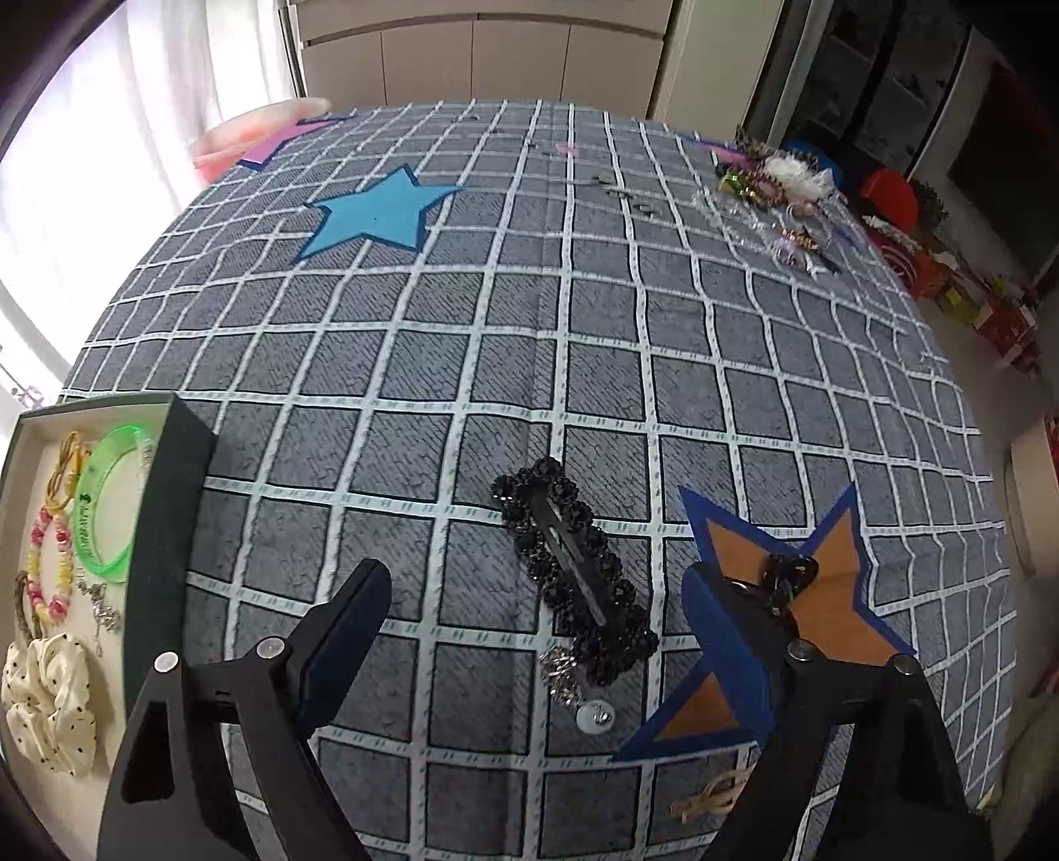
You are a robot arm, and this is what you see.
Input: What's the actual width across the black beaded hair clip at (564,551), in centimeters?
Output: 2.7 cm
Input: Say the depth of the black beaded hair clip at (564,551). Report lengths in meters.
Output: 0.135 m
